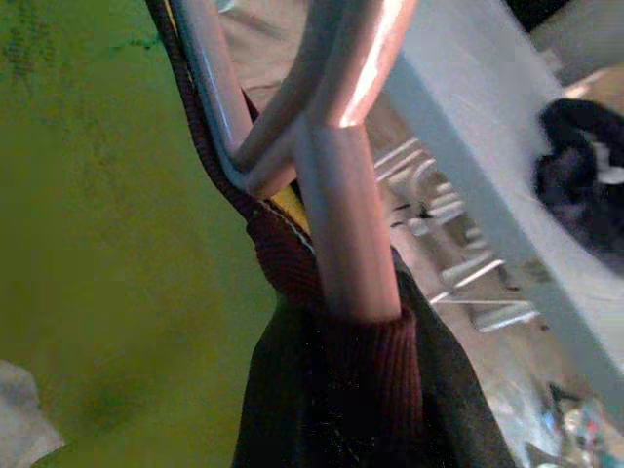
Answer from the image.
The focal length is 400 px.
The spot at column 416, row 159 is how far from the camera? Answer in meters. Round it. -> Depth: 0.94 m.
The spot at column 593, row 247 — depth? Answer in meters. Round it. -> Maybe 0.54 m.
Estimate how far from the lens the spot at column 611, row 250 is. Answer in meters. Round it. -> It's roughly 0.55 m from the lens.
